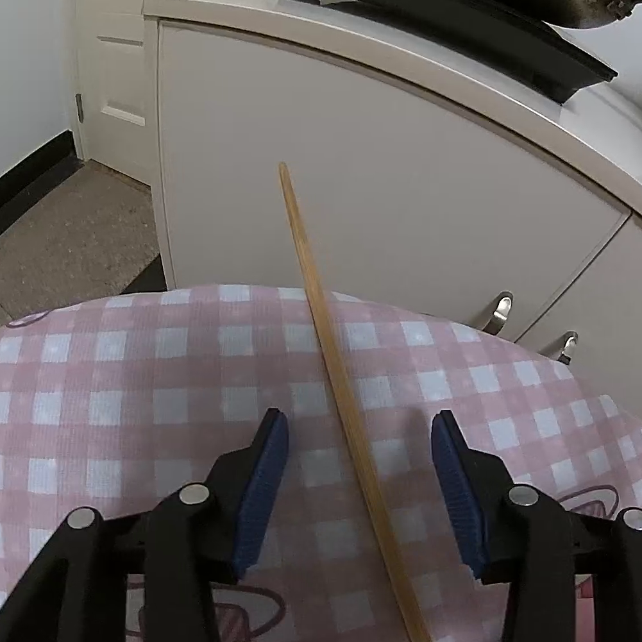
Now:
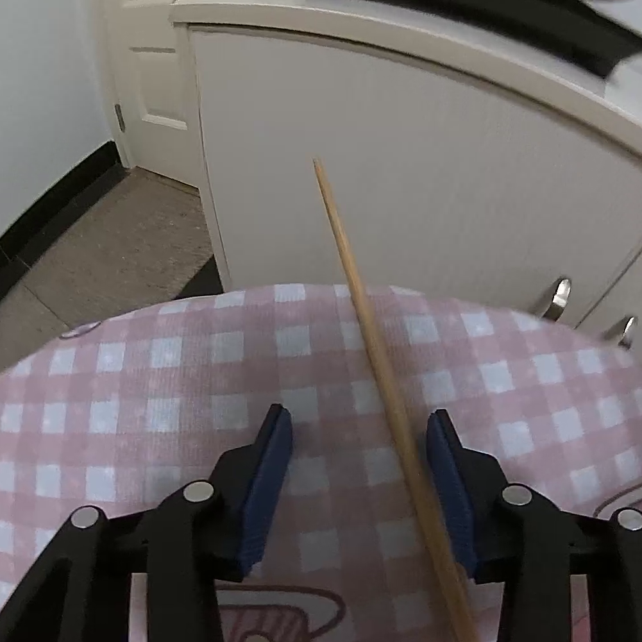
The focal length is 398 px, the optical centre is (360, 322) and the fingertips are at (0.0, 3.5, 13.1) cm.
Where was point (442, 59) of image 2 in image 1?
[404, 74]
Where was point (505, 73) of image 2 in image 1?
[465, 92]
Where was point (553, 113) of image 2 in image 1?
[507, 134]
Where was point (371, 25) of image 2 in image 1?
[339, 35]
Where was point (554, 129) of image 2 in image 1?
[507, 149]
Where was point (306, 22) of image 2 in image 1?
[275, 26]
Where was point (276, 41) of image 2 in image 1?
[243, 43]
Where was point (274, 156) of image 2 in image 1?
[230, 159]
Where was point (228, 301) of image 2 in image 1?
[174, 298]
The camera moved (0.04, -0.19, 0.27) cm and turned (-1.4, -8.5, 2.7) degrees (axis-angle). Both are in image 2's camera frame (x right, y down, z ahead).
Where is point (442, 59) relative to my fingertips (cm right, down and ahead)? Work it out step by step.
Match in image 1: (404, 74)
Lens distortion: too large to triangulate
Depth: about 18.9 cm
Right of the camera: about 4.7 cm
Down from the camera: about -15.1 cm
Offset = (right, down, depth) - fingertips = (4.7, -15.1, 18.9) - (0.0, 3.5, 13.1) = (4.7, -18.6, 5.8) cm
Is that point where the fingertips would close? no
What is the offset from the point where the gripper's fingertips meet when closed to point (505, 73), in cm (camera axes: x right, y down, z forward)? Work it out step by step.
Match in image 1: (465, 92)
Lens distortion: too large to triangulate
Depth: about 17.9 cm
Right of the camera: about 8.1 cm
Down from the camera: about -13.9 cm
Offset = (right, down, depth) - fingertips = (8.1, -13.9, 17.9) - (0.0, 3.5, 13.1) = (8.1, -17.4, 4.8) cm
Is that point where the fingertips would close? no
